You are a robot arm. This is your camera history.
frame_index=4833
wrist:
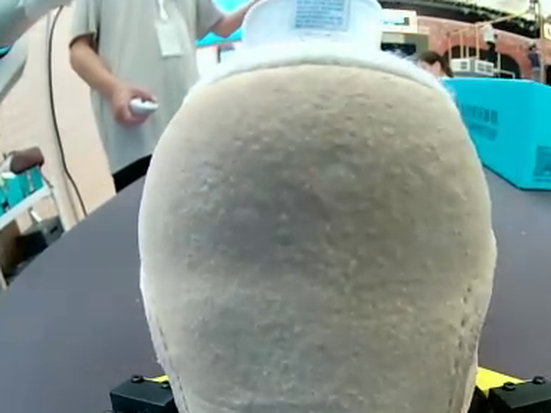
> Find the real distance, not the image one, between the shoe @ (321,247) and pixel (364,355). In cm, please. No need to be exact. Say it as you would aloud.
Two centimetres
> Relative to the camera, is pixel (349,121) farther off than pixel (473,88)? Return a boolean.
False
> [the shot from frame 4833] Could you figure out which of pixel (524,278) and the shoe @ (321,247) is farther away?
Pixel (524,278)
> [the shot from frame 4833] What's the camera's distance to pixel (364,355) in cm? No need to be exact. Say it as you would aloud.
Four centimetres
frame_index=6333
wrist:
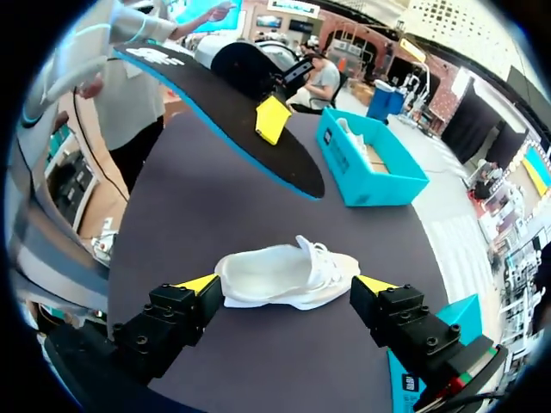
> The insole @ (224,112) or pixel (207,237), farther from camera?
Pixel (207,237)
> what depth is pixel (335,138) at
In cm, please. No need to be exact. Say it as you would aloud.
Fifty-four centimetres
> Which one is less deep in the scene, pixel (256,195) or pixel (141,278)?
Pixel (141,278)
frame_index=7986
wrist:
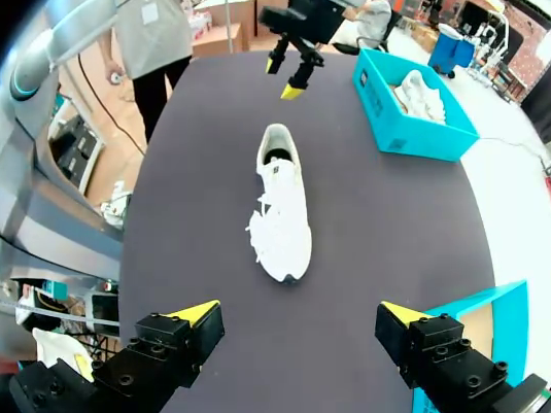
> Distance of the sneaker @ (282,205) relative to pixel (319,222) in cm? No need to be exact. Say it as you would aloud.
Eleven centimetres
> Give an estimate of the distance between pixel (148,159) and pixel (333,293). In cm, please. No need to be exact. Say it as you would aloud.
Fifty-seven centimetres
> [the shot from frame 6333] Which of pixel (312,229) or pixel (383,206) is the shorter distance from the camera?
Pixel (312,229)
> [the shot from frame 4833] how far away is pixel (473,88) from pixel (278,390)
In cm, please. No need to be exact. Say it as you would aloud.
Fifty-two centimetres
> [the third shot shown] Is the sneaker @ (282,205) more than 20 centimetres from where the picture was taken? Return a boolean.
True
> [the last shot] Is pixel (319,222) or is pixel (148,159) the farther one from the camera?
Pixel (148,159)
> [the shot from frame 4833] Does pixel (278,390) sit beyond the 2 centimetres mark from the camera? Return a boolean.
True
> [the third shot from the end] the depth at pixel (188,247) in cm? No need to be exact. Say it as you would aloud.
Five centimetres
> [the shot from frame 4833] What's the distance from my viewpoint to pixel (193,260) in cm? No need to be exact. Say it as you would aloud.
Five centimetres
